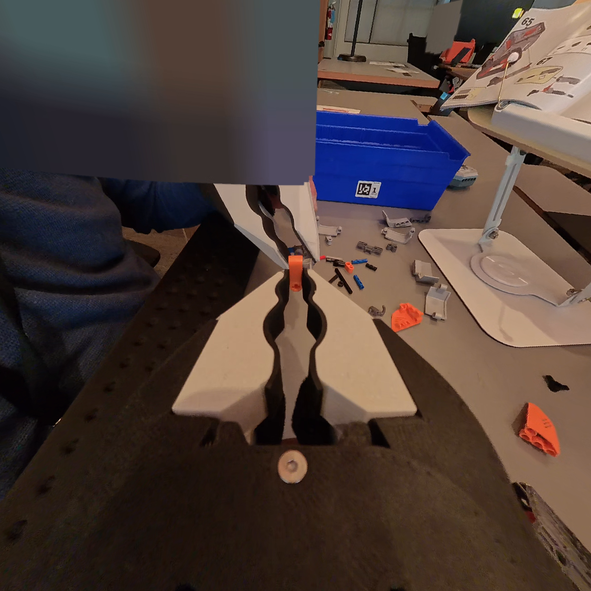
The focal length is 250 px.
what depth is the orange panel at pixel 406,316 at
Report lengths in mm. 291 mm
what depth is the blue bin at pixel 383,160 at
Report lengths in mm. 403 mm
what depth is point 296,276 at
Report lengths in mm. 144 mm
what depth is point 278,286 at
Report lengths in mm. 115 mm
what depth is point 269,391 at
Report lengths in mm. 70 mm
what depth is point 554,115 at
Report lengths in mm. 230 mm
